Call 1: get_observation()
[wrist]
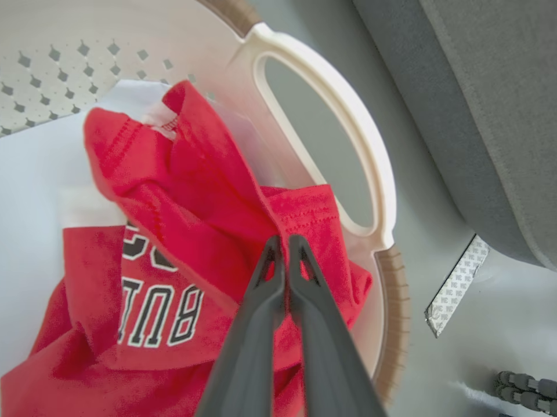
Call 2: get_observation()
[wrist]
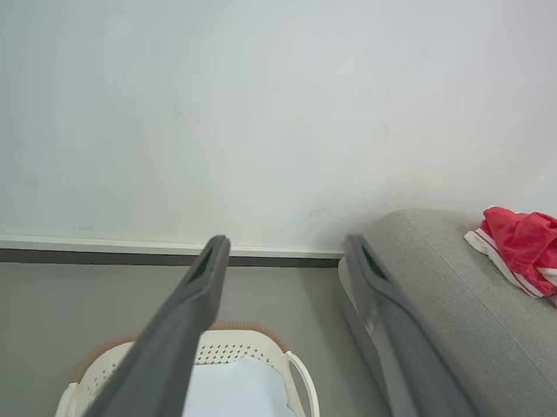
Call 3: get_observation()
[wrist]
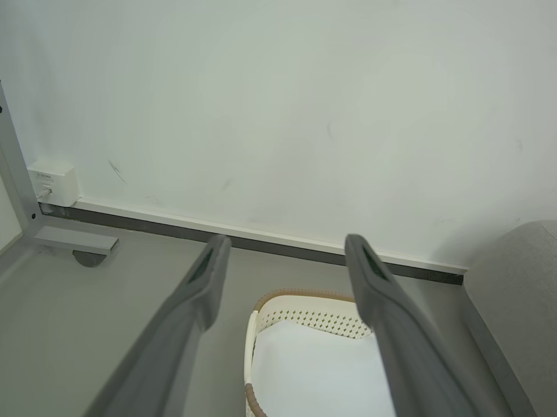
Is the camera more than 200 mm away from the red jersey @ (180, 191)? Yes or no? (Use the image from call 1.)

No

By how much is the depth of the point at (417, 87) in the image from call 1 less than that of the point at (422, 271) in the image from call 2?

205 mm

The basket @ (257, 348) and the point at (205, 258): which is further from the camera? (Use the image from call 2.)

The basket @ (257, 348)

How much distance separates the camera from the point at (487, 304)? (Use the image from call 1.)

Around 413 mm

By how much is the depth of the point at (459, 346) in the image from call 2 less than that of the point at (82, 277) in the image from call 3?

196 mm

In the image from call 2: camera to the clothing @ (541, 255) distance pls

Around 436 mm

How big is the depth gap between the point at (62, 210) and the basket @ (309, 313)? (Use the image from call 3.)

Around 183 mm

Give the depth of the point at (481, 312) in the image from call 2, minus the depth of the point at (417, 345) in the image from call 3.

368 mm

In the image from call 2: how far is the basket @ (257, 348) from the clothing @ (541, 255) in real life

Around 489 mm

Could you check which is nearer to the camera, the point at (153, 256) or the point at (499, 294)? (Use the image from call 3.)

The point at (499, 294)

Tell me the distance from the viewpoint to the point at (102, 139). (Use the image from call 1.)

Around 123 mm

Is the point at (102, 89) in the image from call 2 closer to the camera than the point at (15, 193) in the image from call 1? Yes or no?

No

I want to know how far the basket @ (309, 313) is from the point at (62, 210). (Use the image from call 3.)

Around 677 mm

